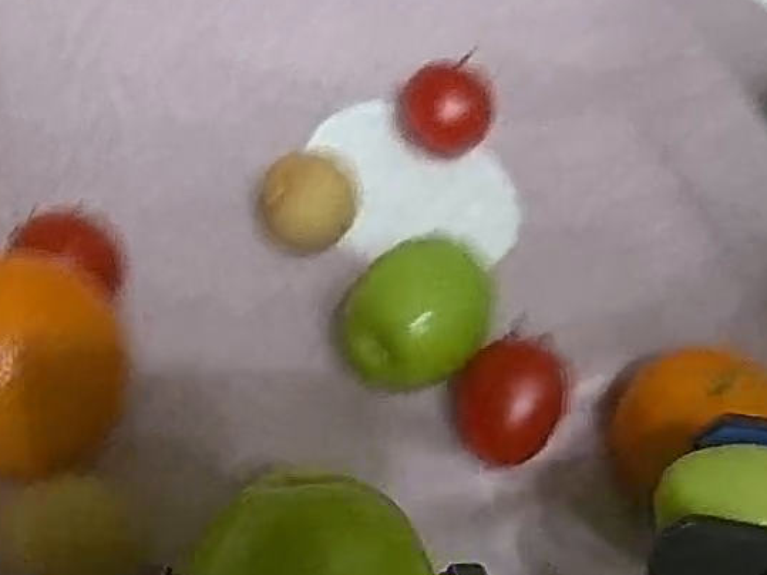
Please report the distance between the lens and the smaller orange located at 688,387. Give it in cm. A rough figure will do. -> 20cm
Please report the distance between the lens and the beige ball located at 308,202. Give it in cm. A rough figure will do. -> 23cm
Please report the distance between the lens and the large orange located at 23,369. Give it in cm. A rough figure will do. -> 16cm
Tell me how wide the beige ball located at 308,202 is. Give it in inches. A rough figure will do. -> 1in
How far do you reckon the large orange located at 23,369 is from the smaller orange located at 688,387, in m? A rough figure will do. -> 0.15m
